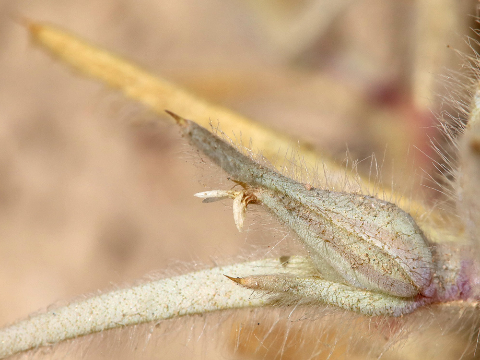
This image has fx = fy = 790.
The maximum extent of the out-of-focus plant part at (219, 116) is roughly 0.017 meters.
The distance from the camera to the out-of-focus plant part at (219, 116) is 0.029 meters.
